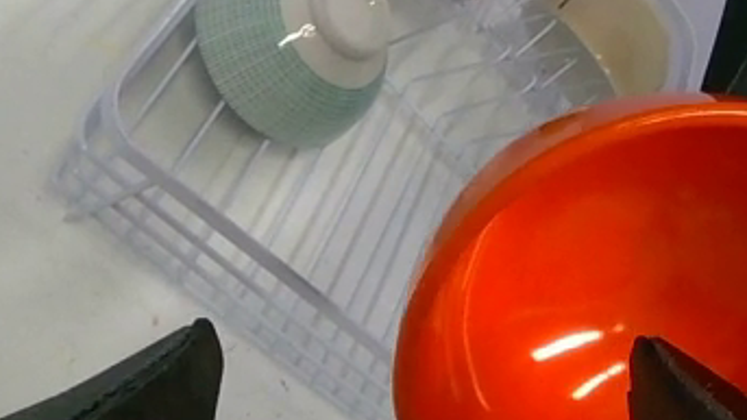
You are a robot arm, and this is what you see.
fingertip-to-orange bowl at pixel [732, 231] lateral offset: Right by 67 mm
the orange bowl observed depth: 190 mm
the dish rack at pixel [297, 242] left-right offset from the gripper axis: Left by 85 mm
the dish rack offset from the gripper tips along pointing direction: 222 mm
